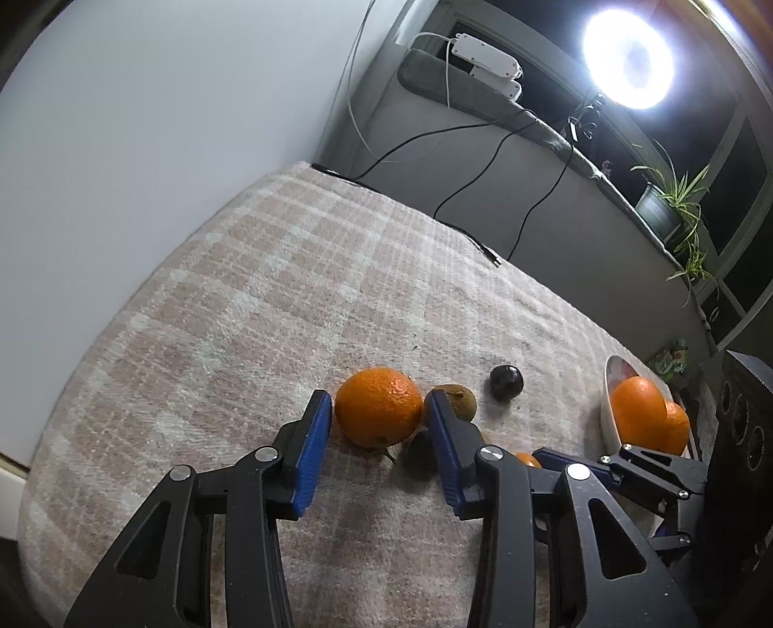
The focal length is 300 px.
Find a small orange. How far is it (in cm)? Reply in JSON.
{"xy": [379, 402], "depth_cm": 11.3}
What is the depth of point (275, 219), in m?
0.20
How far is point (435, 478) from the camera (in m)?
0.13
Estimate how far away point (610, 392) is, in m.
0.23
